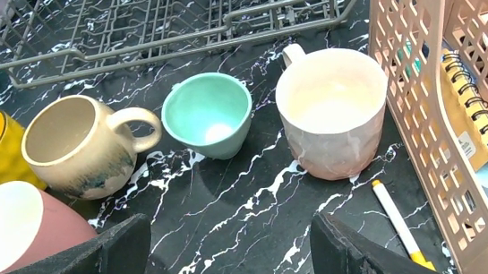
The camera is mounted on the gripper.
<question>Which side of the teal cup at pixel (x=206, y=112), left or right from the camera's view, can a gripper come in from sideways with no risk of bumping the tan cup at pixel (x=81, y=146)?</question>
<answer>right</answer>
<question>Relative to the tan cup at pixel (x=81, y=146), is the camera's pointing error a rightward one?</question>
<answer>yes</answer>
<question>If an object sitting exactly at the photo's centre swapped places with the dish rack at pixel (x=89, y=20), which way would that object move, right or left?</question>
<answer>left</answer>
